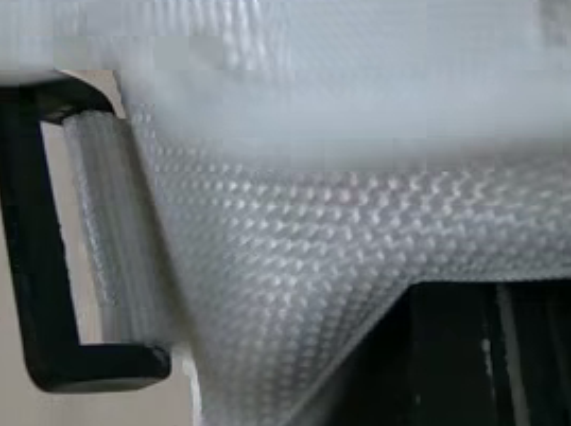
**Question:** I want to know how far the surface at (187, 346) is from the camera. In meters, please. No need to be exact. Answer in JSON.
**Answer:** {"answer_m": 0.08}

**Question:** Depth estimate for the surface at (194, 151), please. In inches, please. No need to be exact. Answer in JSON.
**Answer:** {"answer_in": 3}

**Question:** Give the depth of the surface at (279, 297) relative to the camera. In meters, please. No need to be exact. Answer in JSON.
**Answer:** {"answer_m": 0.07}

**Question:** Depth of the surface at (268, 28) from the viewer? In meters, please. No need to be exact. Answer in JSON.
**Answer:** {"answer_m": 0.07}

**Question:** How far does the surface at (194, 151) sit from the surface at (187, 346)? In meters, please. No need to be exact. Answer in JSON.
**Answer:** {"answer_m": 0.02}

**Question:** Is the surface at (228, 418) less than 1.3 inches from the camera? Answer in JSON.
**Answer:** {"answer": false}

